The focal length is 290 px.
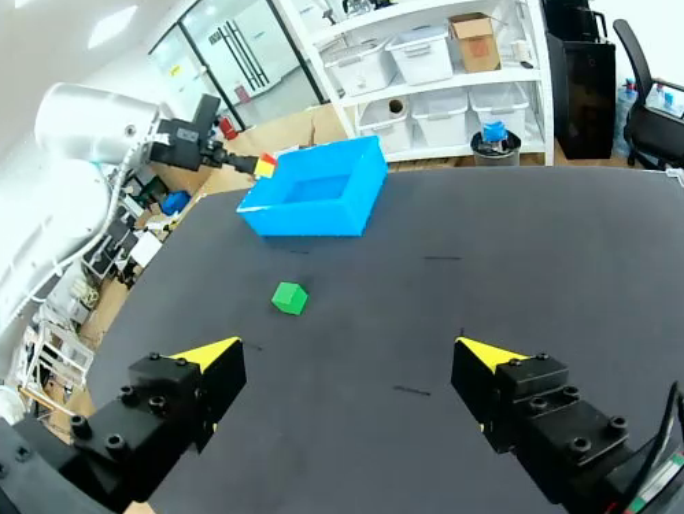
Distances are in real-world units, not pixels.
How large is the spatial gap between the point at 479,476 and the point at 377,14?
1574mm

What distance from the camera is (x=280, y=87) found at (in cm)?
331.3

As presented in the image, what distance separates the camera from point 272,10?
2.44 m

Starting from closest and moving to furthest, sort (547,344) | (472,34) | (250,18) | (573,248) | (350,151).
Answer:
(547,344), (573,248), (350,151), (472,34), (250,18)

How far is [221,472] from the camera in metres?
0.26

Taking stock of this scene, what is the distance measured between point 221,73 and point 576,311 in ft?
14.95

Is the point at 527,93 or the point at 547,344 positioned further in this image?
the point at 527,93

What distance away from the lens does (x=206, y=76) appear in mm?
3358

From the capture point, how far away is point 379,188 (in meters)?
0.46

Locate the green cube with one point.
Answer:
[291,296]

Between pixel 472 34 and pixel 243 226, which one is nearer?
pixel 243 226

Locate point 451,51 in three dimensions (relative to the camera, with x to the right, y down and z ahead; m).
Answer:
(0.537, -1.034, 1.112)

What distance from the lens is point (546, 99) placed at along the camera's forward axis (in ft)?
3.09

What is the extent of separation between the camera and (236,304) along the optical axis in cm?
43.6

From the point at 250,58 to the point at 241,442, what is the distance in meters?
4.13

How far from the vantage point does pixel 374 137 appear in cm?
44.5

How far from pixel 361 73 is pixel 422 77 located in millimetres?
316

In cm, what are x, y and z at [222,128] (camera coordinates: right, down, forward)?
(-182.7, -190.6, 380.1)
